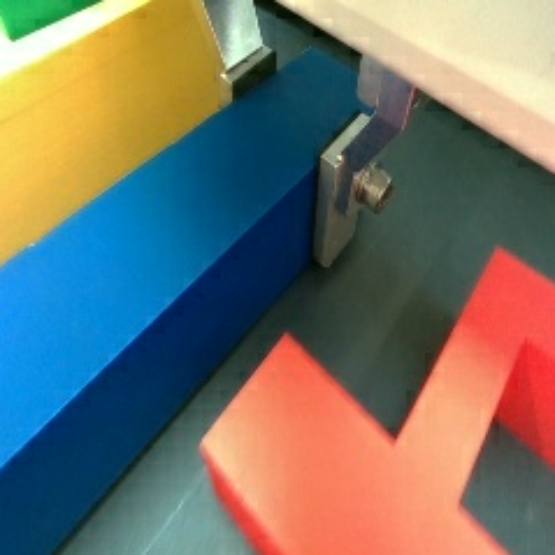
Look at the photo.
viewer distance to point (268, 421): 8.4 cm
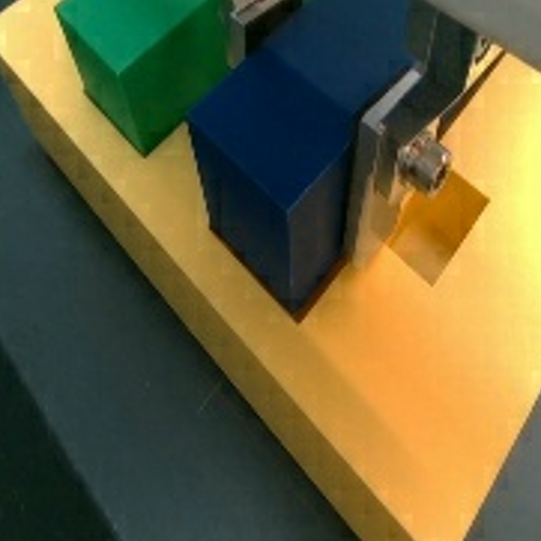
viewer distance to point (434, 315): 13.3 cm
